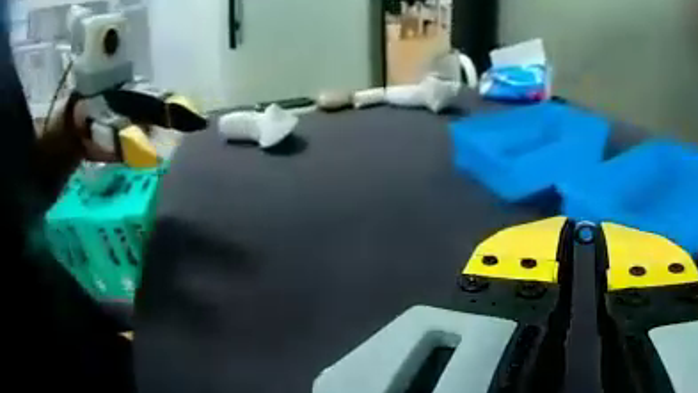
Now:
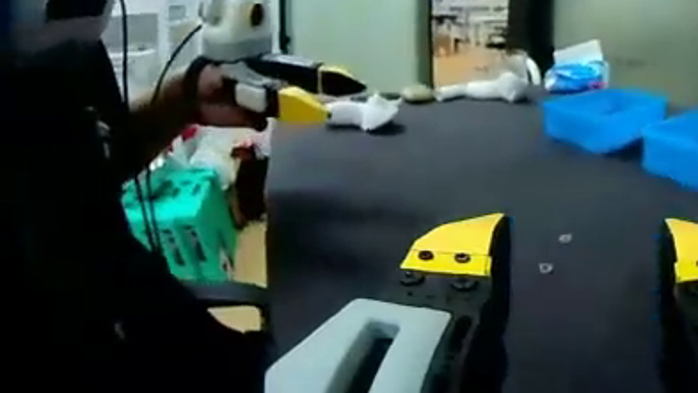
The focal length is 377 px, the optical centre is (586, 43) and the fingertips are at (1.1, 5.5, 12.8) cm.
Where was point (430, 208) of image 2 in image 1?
[299, 254]
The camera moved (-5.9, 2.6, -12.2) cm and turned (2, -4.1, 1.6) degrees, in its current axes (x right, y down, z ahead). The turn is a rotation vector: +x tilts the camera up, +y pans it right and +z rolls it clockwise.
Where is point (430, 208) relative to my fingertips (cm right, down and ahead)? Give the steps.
Same point in image 1: (299, 254)
Lens distortion: too large to triangulate
Depth by eye ≈ 31.1 cm
Right of the camera ≈ -14.8 cm
Down from the camera ≈ 15.7 cm
Offset = (right, down, depth) − fingertips = (-14.8, 15.7, 31.1) − (1.1, 5.5, 12.8) = (-15.9, 10.2, 18.3) cm
Between the fingers? no
